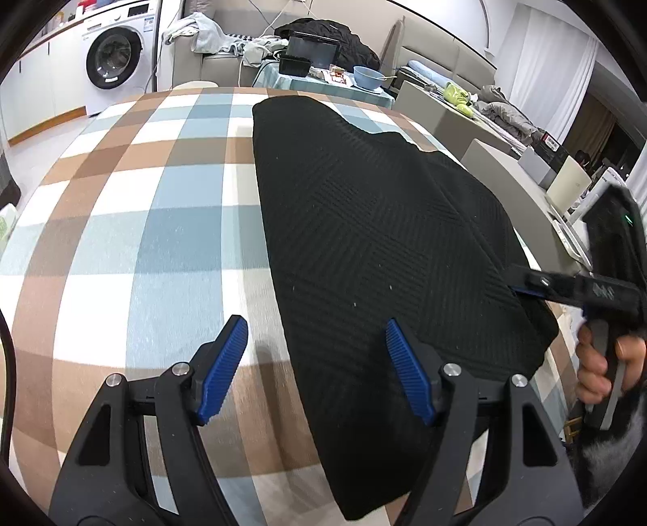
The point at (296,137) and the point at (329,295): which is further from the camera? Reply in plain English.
It's the point at (296,137).
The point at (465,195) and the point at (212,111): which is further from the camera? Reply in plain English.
It's the point at (212,111).
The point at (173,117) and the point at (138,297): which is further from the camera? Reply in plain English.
It's the point at (173,117).
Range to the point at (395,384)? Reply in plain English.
Maybe 11.5 cm.
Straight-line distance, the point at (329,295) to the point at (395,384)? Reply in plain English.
The distance is about 6.3 cm.
